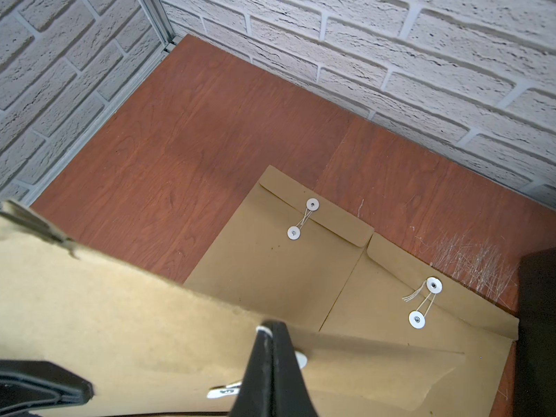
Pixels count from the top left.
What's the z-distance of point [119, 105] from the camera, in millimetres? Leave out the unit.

602

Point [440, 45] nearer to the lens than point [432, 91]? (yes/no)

Yes

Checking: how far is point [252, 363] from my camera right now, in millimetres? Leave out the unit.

72

